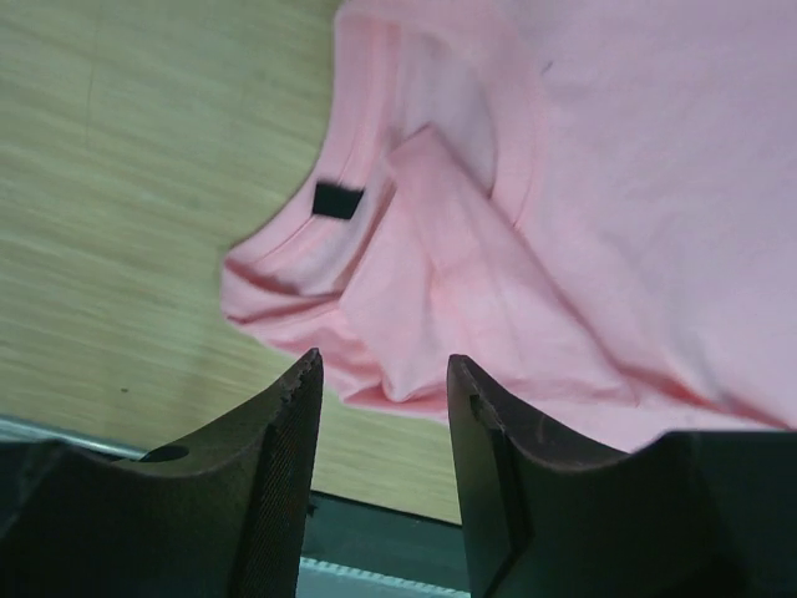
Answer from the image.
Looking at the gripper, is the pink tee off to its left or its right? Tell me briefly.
That's right.
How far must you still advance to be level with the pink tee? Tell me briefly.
Close to 9.0 centimeters.
